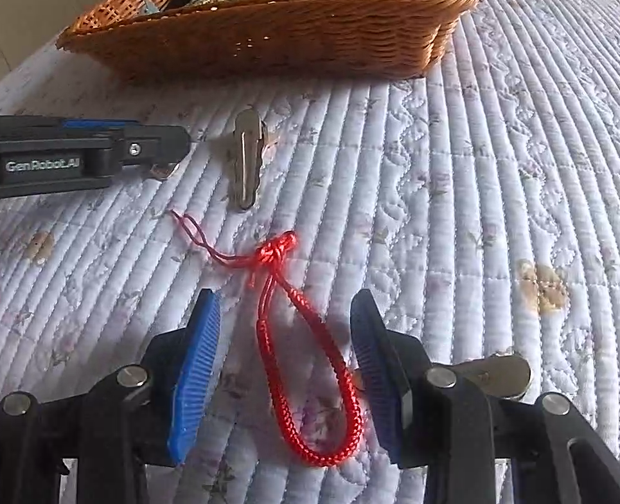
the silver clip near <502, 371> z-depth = 0.103 meters
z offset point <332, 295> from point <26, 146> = 0.043 meters
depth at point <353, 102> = 0.207 meters
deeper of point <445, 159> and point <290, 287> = point <445, 159>
